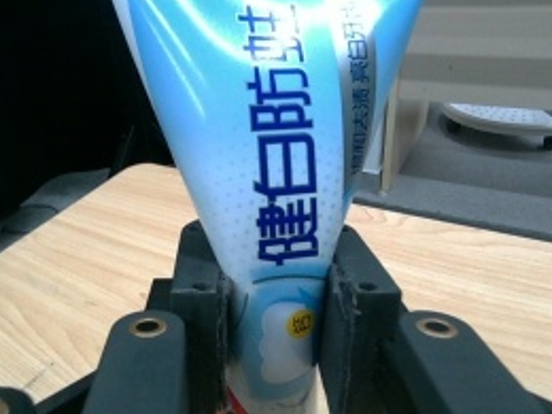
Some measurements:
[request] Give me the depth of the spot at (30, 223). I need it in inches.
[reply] Roughly 59.6 inches.
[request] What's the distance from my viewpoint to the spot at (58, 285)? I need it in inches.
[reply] Roughly 13.9 inches.
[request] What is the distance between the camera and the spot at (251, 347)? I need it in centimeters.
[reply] Roughly 8.6 centimeters.
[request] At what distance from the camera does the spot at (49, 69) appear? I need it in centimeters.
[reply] Roughly 139.2 centimeters.
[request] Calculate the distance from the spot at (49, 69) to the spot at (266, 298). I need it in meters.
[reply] Roughly 1.556 meters.
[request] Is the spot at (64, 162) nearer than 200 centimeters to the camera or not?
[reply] Yes.
